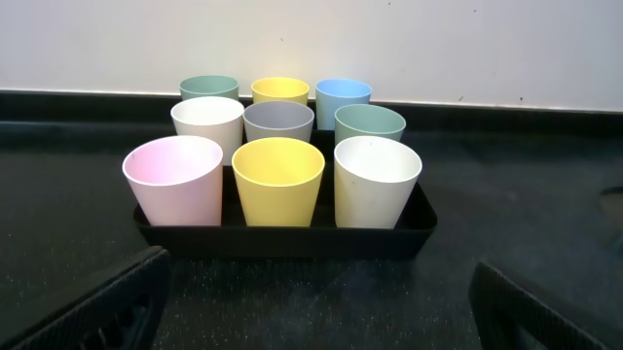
Question: Work out how far the spot at (243, 321) is from the camera's viewpoint. Round it.
Answer: 9 inches

Question: So which is further, the spot at (136, 42) or the spot at (599, 290)?
Answer: the spot at (136, 42)

Question: Can you tell if the spot at (513, 252) is more than 25 inches away from the camera?
Answer: no

Question: Depth reading at the spot at (392, 104)? Round it.
Answer: 19 inches

Question: Roughly how far is the spot at (267, 43) from the spot at (599, 290) in the actual scene? Round it.
Answer: 18 inches

Question: how far away is the spot at (267, 43) from the camera in this shot
Round it.
Answer: 17 inches

Question: I want to know how far the spot at (260, 319) is from the camera. Round it.
Answer: 9 inches

